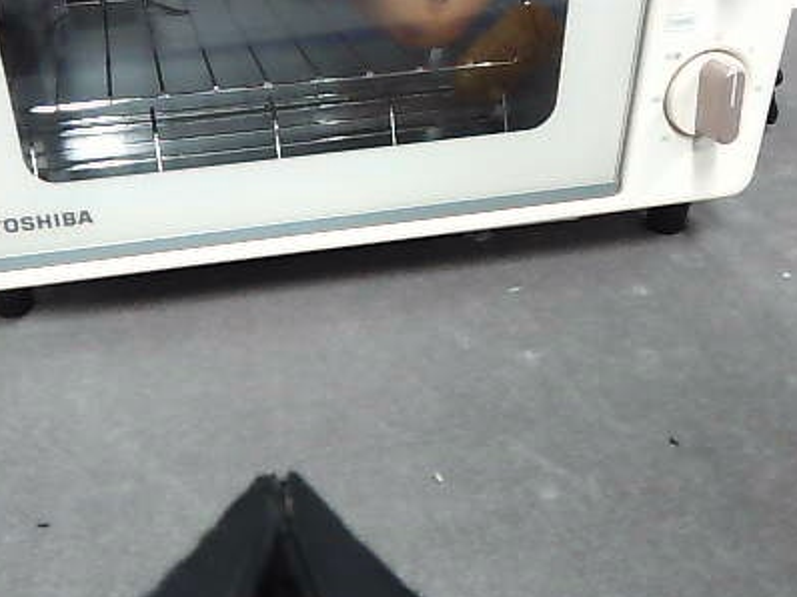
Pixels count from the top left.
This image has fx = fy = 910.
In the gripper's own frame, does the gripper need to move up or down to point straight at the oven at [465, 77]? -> Up.
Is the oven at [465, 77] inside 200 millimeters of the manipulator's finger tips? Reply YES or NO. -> NO.
